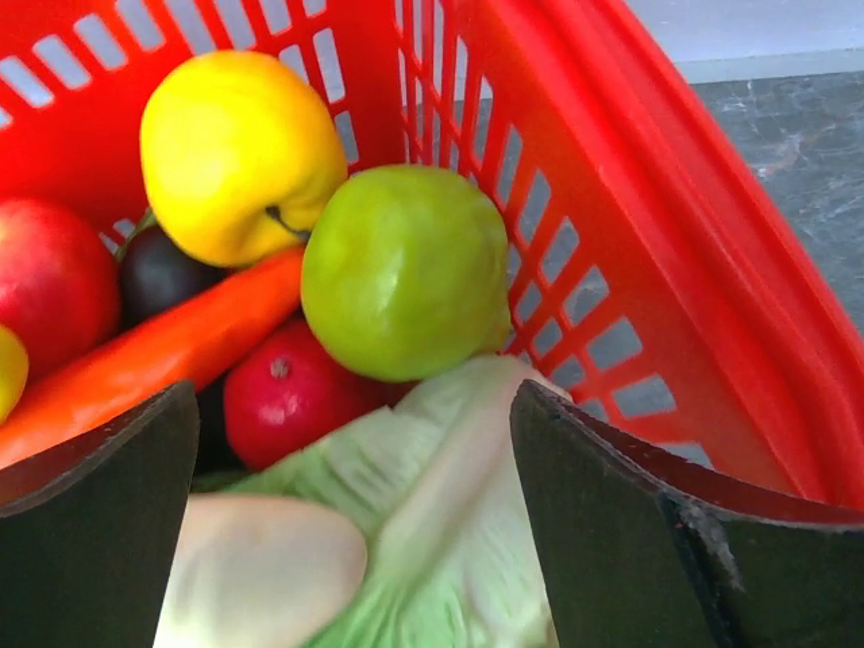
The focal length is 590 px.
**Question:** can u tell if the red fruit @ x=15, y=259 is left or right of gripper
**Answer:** left

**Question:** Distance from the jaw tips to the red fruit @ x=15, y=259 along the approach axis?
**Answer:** about 73 mm

